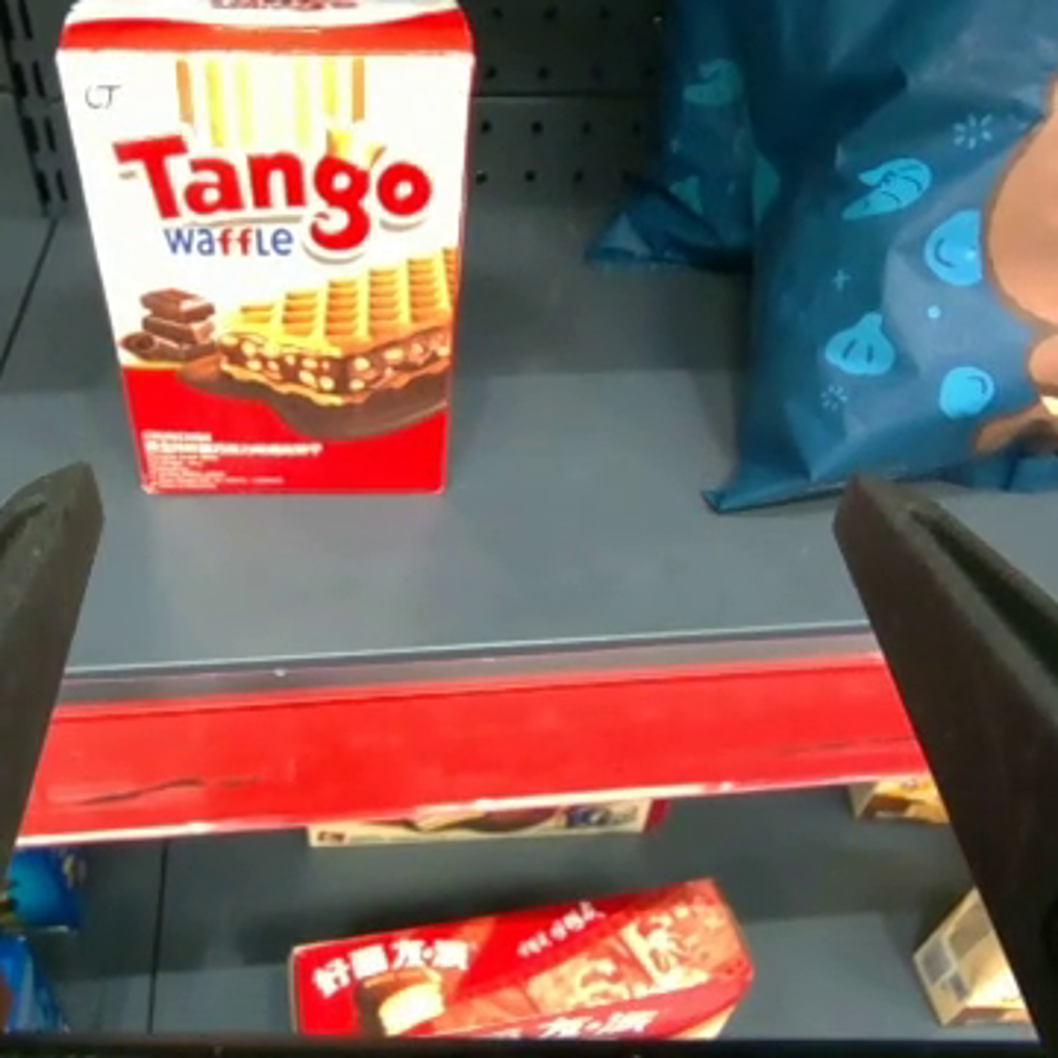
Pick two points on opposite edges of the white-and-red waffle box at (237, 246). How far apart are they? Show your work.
Actual size ≈ 9.7 cm
Edge pixels: (95, 246), (459, 246)
Size in the image = 459 − 95 = 364 px
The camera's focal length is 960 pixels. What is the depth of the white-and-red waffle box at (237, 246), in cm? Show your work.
Distance from the camera = focal length × actual size / size in the image = 960 × 9.7 / 364 = 25.6 cm
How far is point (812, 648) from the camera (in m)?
0.27
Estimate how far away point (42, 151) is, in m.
0.44
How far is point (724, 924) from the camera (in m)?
0.53
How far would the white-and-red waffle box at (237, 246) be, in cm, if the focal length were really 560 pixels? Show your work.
Distance from the camera = focal length × actual size / size in the image = 560 × 9.7 / 364 = 14.9 cm
